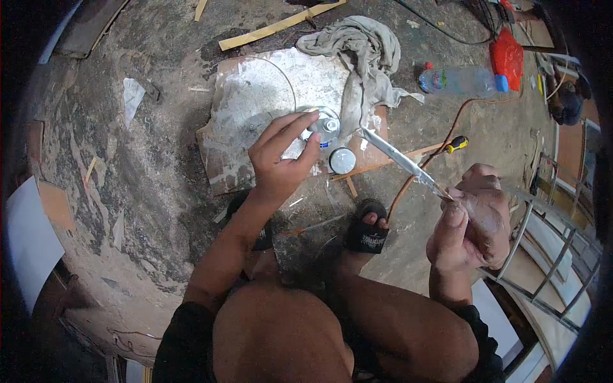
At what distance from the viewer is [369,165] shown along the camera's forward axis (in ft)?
1.450

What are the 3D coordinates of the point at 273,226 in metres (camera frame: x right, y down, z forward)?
(-0.085, 0.075, 0.467)

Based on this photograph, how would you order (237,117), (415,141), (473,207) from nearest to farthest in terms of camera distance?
(473,207), (237,117), (415,141)

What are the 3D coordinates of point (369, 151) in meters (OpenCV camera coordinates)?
(0.139, -0.103, 0.427)

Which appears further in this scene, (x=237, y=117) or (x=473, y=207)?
(x=237, y=117)

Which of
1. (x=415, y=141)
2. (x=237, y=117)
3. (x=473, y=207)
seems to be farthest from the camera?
(x=415, y=141)

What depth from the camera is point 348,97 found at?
13.81 inches

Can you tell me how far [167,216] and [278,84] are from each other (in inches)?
15.63

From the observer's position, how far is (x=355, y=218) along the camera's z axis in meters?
0.490

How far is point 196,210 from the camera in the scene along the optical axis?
1.351 ft

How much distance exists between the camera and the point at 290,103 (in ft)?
1.167

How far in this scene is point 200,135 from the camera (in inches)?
13.64

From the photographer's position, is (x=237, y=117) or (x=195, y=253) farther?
(x=195, y=253)

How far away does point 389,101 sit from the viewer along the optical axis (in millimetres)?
352

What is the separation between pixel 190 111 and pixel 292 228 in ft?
1.187

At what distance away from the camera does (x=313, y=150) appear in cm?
24.9

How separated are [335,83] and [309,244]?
390mm

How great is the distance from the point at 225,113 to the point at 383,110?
0.338 metres

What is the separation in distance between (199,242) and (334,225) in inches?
14.01

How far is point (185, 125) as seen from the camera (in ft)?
1.095

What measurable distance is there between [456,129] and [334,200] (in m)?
0.449

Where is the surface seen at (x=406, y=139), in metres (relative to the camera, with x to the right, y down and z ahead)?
(0.245, -0.141, 0.435)

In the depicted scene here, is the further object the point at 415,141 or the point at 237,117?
the point at 415,141
